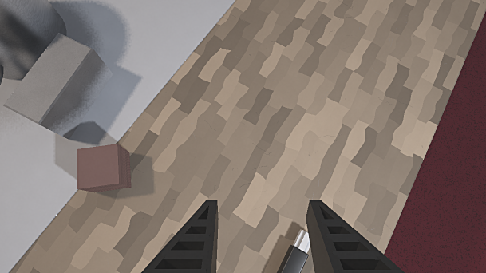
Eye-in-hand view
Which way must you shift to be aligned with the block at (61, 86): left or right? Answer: Left.
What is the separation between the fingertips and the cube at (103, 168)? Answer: 0.168 metres.
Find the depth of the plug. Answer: 0.247 metres.
